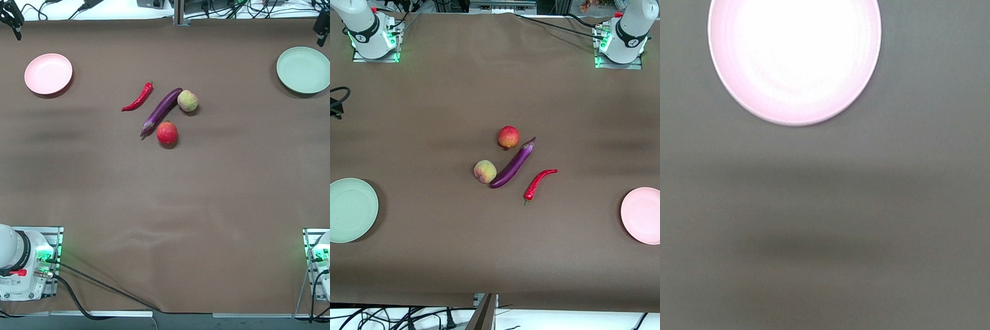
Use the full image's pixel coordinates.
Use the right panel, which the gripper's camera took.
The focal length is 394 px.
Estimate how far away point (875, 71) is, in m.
0.474
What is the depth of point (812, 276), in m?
0.565
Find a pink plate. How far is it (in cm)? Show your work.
Position in the image: (793, 43)
Opposite edges: (710, 49), (879, 49)
Apparent size = 879 − 710 = 169 px
True size ≈ 19.6 cm
Distance from the camera = focal length × true size ÷ apparent size = 394 × 19.6 ÷ 169 = 45.7 cm
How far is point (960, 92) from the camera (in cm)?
47.7
